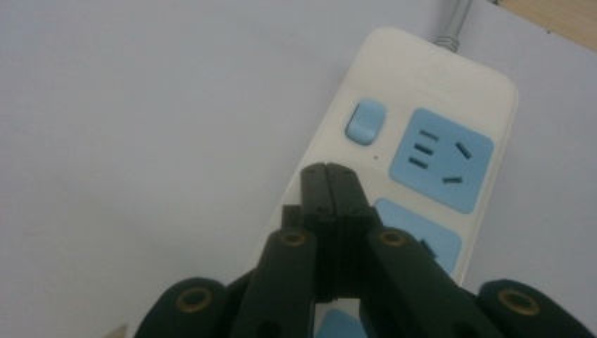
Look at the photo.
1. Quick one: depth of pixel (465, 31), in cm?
Depth: 17.9cm.
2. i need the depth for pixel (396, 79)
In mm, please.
Looks like 133mm.
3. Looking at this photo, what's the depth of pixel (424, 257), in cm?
Somewhere near 6.5cm.
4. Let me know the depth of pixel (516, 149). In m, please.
Roughly 0.159m.
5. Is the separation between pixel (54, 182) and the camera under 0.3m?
Yep
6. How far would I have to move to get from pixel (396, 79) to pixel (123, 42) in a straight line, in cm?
14.5cm
